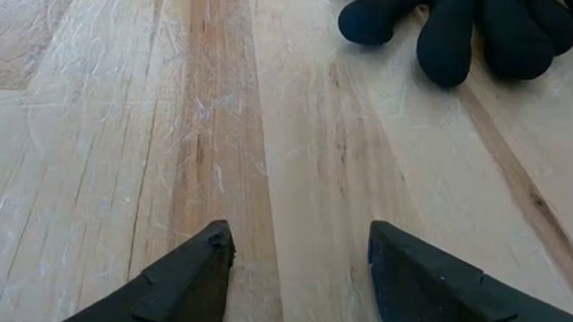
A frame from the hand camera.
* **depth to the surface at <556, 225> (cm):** 12.8
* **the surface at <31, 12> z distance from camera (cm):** 19.0
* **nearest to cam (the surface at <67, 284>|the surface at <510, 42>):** surface at <67, 284>
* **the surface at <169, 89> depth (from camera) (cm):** 15.8
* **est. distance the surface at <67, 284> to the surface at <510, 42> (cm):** 18.0
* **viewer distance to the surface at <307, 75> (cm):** 17.2
